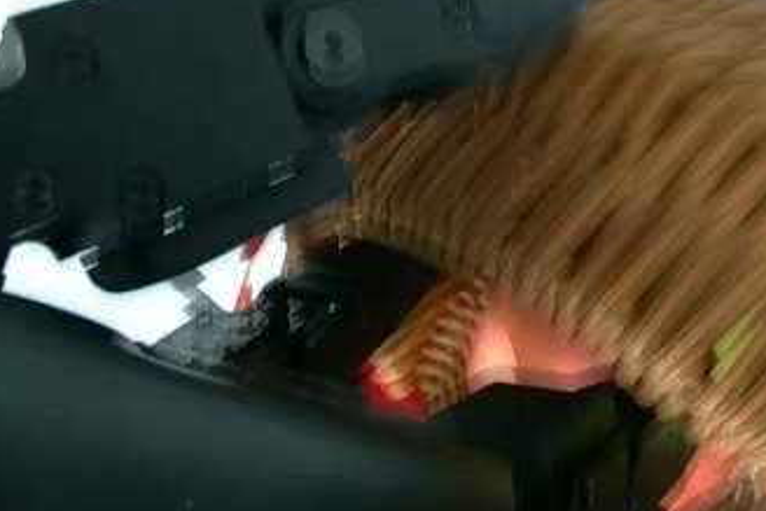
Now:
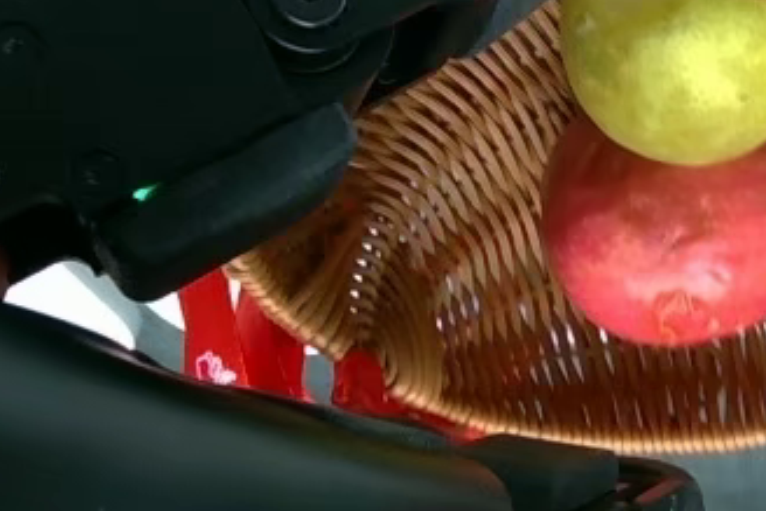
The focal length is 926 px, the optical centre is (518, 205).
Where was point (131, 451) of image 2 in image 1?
on the gripper
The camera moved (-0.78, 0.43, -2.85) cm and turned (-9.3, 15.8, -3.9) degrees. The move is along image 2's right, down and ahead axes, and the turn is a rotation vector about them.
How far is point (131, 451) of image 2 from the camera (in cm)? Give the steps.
Match in image 1: it moves with the camera, so can't triangulate
Depth by eye ≈ 5.9 cm
